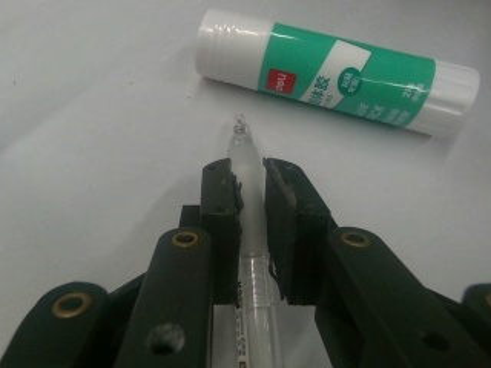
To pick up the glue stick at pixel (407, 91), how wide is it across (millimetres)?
24 millimetres
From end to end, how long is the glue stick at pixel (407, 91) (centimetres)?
9.6 centimetres
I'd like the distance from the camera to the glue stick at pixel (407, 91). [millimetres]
113 millimetres
